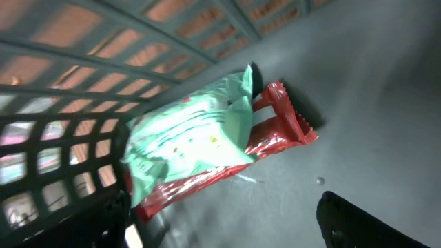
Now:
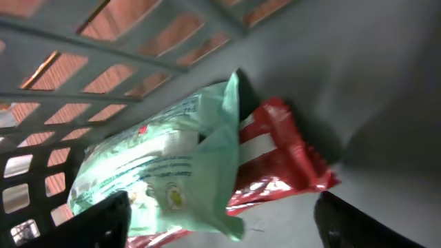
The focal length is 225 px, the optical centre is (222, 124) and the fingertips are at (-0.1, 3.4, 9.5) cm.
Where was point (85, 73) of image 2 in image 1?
[161, 56]
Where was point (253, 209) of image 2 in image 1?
[258, 165]
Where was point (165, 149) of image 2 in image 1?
[206, 108]
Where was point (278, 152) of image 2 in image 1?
[277, 118]
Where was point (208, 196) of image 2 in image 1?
[234, 139]
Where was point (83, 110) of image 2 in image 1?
[144, 86]
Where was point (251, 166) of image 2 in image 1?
[259, 127]
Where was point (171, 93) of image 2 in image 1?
[203, 78]
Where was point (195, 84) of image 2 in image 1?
[221, 73]
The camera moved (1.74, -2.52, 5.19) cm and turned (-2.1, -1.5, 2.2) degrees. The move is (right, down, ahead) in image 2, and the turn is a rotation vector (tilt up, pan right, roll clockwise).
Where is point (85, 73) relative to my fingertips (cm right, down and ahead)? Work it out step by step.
Match in image 1: (161, 56)
Lens distortion: small
Without the rotation = (161, 56) rotated by (2.1, 1.5, -2.2) degrees = (164, 50)
Shift in x = 164 - 85 = 79 px
Pixels from centre = 164 - 222 = -58 px
Depth = (focal length * move right - pixels from centre * move ahead) / shift = (225 * 1.74 - (-58) * 5.19) / 79 = (391.5 - (-301.02)) / 79 = 692.52 / 79 = 8.8 cm
Right of the camera = (x - centre x) * depth / focal length = (85 - 222) * 8.8 / 225 = -5.4 cm
Down from the camera = (y - centre y) * depth / focal length = (73 - 124) * 8.8 / 225 = -2.0 cm
From the fingertips = (right, down, depth) - fingertips = (-5.4, -2.0, 8.8) - (-0.1, 3.4, 9.5) = (-5.3, -5.4, -0.7) cm
If I closed now, would that point be between the fingertips? no
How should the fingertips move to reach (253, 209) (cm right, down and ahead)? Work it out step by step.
Match in image 1: (258, 165)
Lens distortion: small
Without the rotation = (258, 165) rotated by (2.1, 1.5, -2.2) degrees = (265, 155)
Shift in y = 155 - 209 = -54 px
Pixels from centre = 155 - 124 = 31 px
Depth = (focal length * move down - pixels from centre * move ahead) / shift = (225 * (-2.52) - 31 * 5.19) / (-54) = (-567 - 160.89) / (-54) = -727.89 / (-54) = 13.5 cm
Right of the camera = (x - centre x) * depth / focal length = (253 - 222) * 13.5 / 225 = 1.9 cm
Down from the camera = (y - centre y) * depth / focal length = (209 - 124) * 13.5 / 225 = 5.1 cm
From the fingertips = (right, down, depth) - fingertips = (1.9, 5.1, 13.5) - (-0.1, 3.4, 9.5) = (2.0, 1.7, 4.0) cm
If I closed now, would that point be between the fingertips? no
